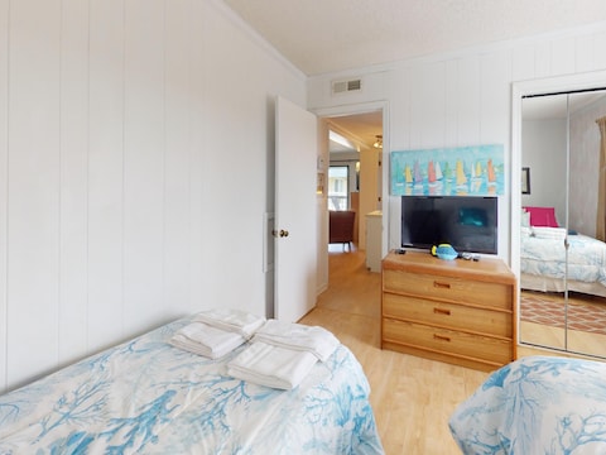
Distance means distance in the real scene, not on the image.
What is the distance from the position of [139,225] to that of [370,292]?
304cm

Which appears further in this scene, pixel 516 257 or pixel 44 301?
pixel 516 257

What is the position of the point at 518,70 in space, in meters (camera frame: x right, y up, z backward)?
(1.74, 1.27, -2.51)

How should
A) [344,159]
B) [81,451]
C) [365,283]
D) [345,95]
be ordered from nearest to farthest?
[81,451]
[345,95]
[365,283]
[344,159]

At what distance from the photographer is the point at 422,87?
2841mm

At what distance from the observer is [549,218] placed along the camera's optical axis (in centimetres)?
253

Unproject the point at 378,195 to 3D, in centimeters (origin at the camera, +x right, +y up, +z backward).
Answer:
(155, 66, -642)

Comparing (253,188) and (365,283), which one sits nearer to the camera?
(253,188)

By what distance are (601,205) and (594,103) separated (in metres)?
0.78

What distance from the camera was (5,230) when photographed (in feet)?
3.84

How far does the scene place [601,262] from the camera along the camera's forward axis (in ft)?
7.88

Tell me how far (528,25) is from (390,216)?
1764 millimetres

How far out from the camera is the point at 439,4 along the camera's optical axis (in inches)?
80.8

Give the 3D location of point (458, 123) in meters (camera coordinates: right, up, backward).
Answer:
(1.36, 0.90, -2.71)

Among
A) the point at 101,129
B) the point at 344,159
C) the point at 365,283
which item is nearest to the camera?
the point at 101,129

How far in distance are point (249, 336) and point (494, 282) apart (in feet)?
5.60

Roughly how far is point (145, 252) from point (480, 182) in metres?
2.54

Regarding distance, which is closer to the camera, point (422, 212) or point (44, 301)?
point (44, 301)

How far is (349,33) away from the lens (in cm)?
244

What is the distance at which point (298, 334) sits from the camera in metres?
1.39

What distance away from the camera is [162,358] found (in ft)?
4.25

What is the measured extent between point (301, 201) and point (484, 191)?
1593mm

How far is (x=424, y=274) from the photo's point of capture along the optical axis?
237 cm
